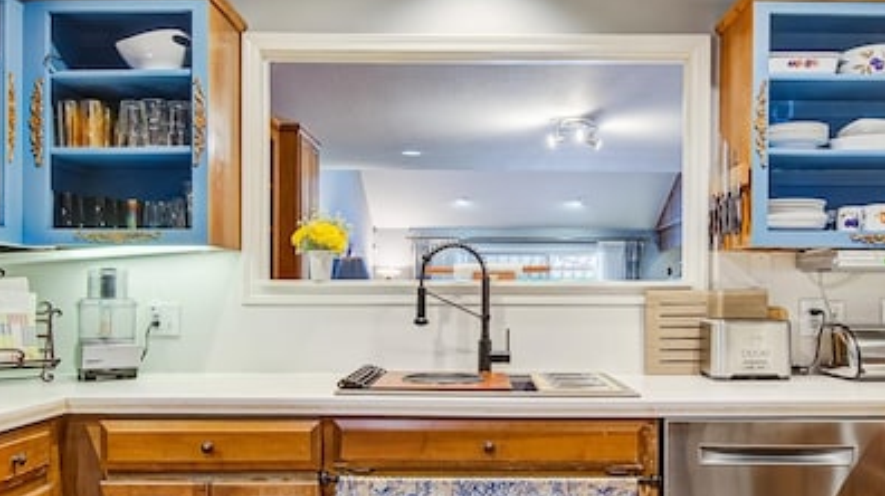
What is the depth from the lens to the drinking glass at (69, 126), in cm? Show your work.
Opposite edges: (70, 99), (71, 147)
True size across the view ≈ 15.1 cm
Size in the image = √((71 - 70)² + (147 - 99)²) = 48 px
Focal length ≈ 740 px
Distance from the camera = focal length · true size / size in the image = 740 · 15.1 / 48 = 232.8 cm
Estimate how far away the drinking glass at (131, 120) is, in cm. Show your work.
Opposite edges: (131, 99), (131, 147)
True size across the view ≈ 15.3 cm
Size in the image = 147 - 99 = 48 px
Distance from the camera = focal length · true size / size in the image = 740 · 15.3 / 48 = 235.9 cm
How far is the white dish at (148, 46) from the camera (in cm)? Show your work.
Opposite edges: (114, 46), (190, 44)
True size across the view ≈ 23.6 cm
Size in the image = √((190 - 114)² + (46 - 44)²) = 76 px
Distance from the camera = focal length · true size / size in the image = 740 · 23.6 / 76 = 229.8 cm
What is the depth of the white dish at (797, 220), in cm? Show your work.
Opposite edges: (766, 220), (828, 220)
True size across the view ≈ 19.2 cm
Size in the image = 828 - 766 = 62 px
Distance from the camera = focal length · true size / size in the image = 740 · 19.2 / 62 = 229.2 cm
